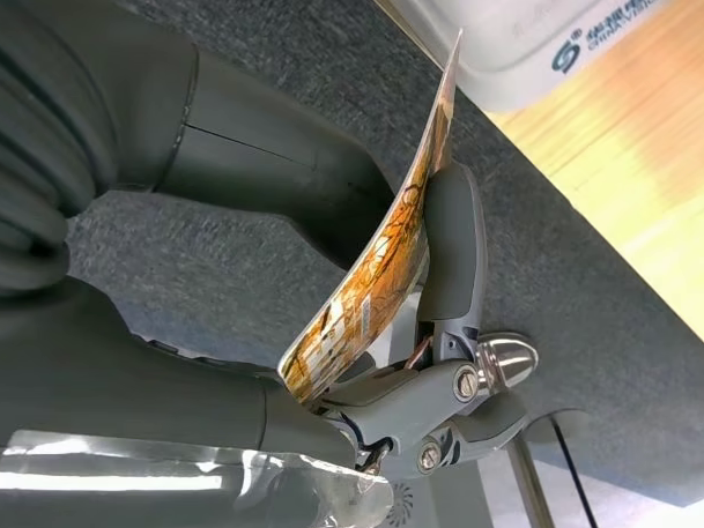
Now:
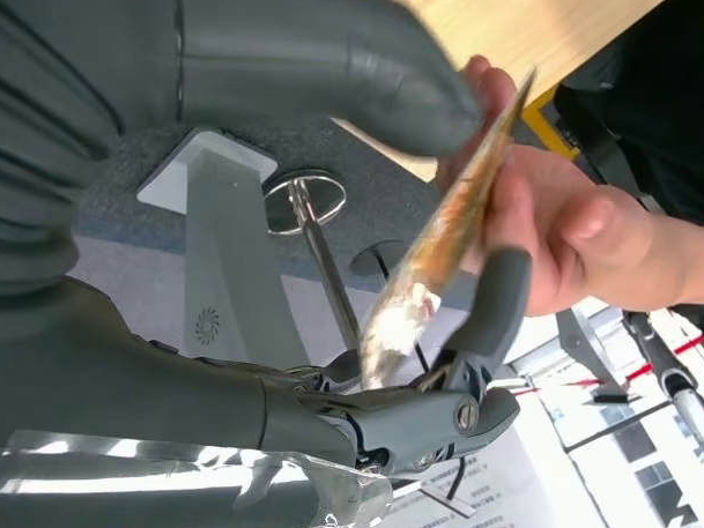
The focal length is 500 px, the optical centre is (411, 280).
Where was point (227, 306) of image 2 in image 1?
[424, 487]
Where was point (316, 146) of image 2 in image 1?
[516, 311]
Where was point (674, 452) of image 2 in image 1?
out of view
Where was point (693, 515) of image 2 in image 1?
out of view
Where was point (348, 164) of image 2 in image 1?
[545, 329]
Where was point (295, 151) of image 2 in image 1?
[494, 314]
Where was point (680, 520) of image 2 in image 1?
out of view
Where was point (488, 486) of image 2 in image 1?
out of view
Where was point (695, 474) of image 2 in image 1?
out of view
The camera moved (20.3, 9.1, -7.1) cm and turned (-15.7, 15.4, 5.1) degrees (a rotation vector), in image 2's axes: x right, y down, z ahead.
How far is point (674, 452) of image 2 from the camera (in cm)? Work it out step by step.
Match in image 1: out of view, so can't triangulate
Depth by eye ≈ 523.2 cm
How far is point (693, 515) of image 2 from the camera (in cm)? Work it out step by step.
Match in image 1: out of view, so can't triangulate
Depth by eye ≈ 504.7 cm
